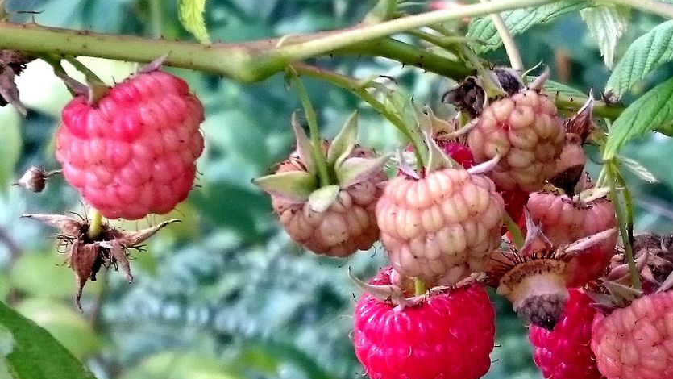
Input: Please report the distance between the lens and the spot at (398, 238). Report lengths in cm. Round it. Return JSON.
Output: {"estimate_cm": 18}
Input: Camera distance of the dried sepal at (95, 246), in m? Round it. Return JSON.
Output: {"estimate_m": 0.20}
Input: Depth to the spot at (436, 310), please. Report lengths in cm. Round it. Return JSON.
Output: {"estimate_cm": 21}
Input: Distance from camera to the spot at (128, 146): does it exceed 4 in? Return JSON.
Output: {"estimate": true}
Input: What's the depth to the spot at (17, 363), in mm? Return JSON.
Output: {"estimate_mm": 201}
